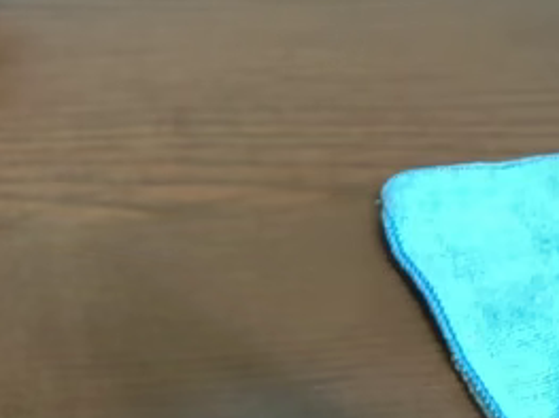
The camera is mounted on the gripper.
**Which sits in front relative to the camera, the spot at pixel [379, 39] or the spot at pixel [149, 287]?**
The spot at pixel [149, 287]

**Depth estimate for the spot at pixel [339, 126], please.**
38.2 cm

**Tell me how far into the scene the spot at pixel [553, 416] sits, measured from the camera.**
26.3 cm

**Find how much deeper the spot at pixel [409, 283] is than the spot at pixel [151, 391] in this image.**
5.3 cm

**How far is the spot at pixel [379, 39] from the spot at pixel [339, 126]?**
9.8 cm

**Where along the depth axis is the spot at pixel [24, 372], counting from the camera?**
25.1 cm

